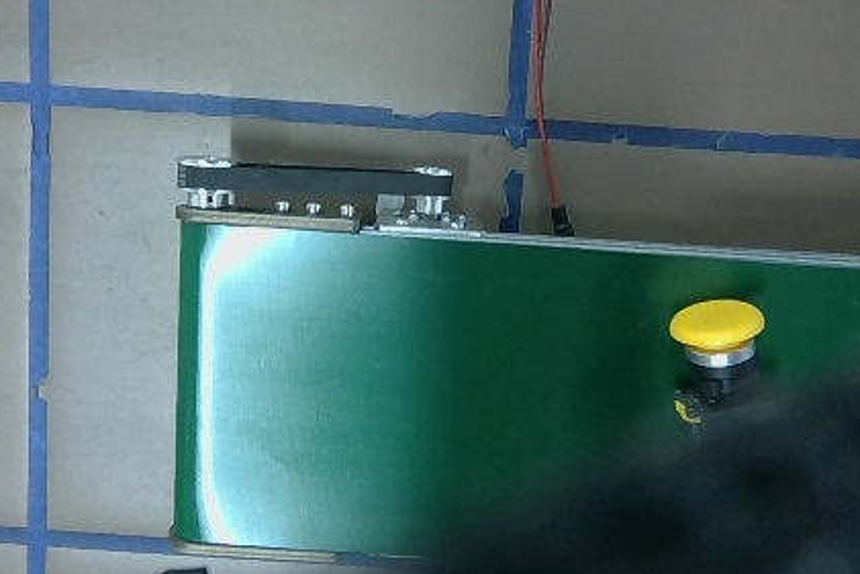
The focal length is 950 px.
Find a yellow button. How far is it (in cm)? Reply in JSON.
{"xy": [720, 323], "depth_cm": 41.2}
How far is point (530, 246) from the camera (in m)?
0.42
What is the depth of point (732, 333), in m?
0.41
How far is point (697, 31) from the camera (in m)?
0.47
